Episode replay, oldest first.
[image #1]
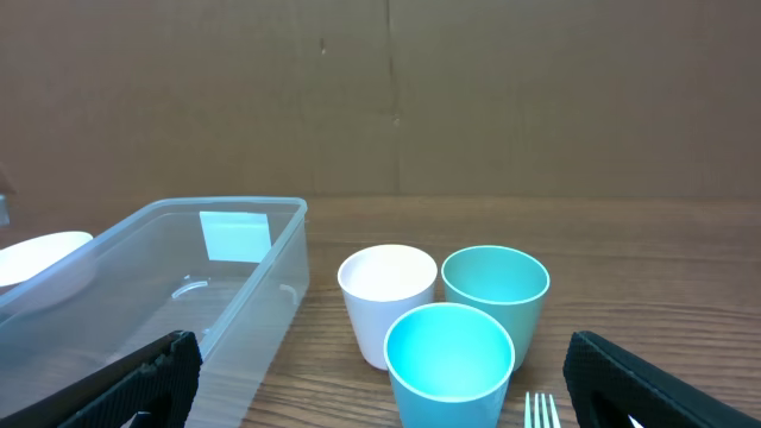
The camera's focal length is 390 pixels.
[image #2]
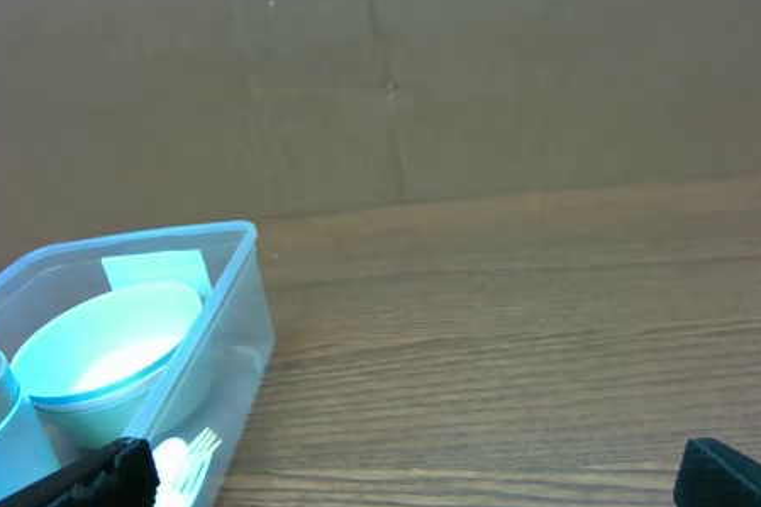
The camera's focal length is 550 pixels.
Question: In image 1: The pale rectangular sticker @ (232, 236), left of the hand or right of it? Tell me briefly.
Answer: Easy: left.

